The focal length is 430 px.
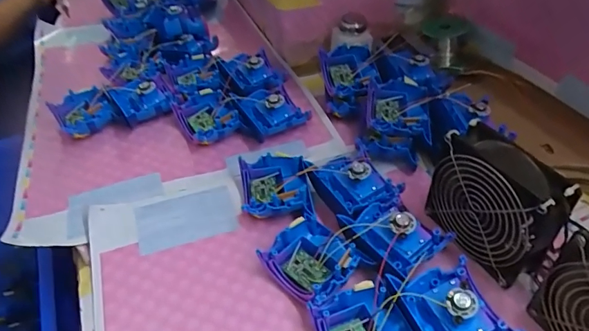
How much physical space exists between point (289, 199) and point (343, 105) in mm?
193

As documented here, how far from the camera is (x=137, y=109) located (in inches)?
23.10

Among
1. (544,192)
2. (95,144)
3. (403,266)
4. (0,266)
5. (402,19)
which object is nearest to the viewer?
(544,192)

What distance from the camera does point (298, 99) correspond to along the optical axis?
2.068 feet

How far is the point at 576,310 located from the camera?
0.343 meters

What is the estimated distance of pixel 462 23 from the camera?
0.663 meters

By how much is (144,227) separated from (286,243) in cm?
16.5

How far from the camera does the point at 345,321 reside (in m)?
0.377

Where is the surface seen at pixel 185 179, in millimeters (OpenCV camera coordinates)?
(-134, 17, 528)

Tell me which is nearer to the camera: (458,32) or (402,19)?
(458,32)

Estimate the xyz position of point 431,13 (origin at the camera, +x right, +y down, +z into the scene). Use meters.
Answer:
(0.245, -0.272, 0.767)

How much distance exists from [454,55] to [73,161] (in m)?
0.591

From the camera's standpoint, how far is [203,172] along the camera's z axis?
0.542 metres

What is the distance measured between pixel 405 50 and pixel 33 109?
1.810ft

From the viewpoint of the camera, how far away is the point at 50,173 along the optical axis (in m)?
0.542

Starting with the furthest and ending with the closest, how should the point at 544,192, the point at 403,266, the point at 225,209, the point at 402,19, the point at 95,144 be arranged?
the point at 402,19 → the point at 95,144 → the point at 225,209 → the point at 403,266 → the point at 544,192

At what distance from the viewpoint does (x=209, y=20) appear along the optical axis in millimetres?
795

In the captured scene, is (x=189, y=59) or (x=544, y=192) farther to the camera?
(x=189, y=59)

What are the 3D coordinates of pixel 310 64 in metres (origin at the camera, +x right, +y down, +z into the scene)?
(0.025, -0.165, 0.699)

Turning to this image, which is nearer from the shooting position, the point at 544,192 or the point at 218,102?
the point at 544,192

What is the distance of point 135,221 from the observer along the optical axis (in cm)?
48.0

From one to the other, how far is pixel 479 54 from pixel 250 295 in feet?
1.656

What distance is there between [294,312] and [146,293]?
0.146 m
